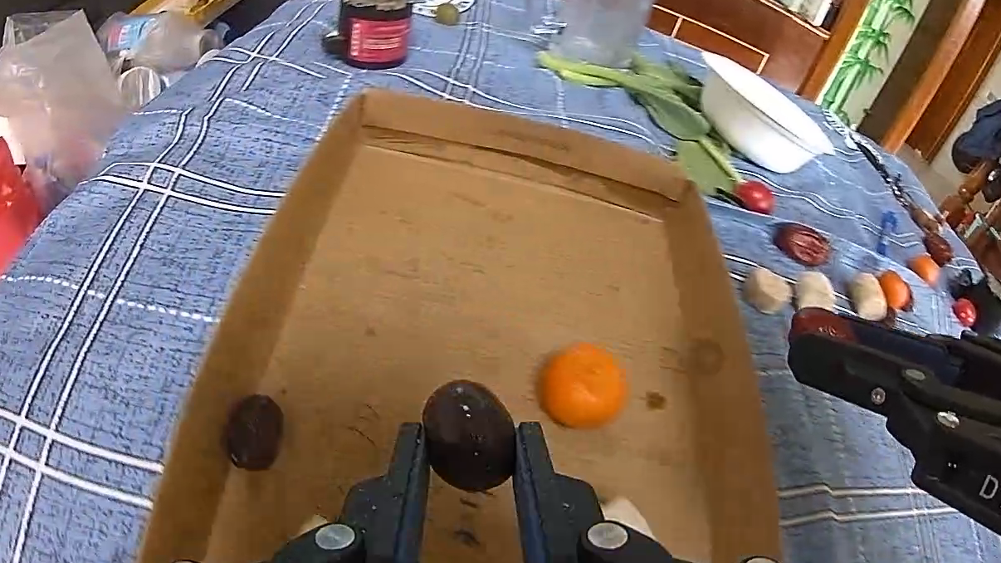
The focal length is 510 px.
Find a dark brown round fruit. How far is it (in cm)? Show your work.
Pixel: (470, 434)
Edge pixels: (459, 380), (481, 491)
Size in the image = sqrt((481 - 459)^2 + (491 - 380)^2) = 113 px
Real size: about 2.7 cm
Distance = focal length * real size / size in the image = 510 * 2.7 / 113 = 12.2 cm
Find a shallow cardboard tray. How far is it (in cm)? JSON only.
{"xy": [490, 210], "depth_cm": 27.5}
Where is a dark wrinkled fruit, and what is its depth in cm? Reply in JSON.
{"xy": [254, 432], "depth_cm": 16.1}
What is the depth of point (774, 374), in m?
0.24
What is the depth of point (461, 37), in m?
0.42
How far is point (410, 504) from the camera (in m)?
0.09
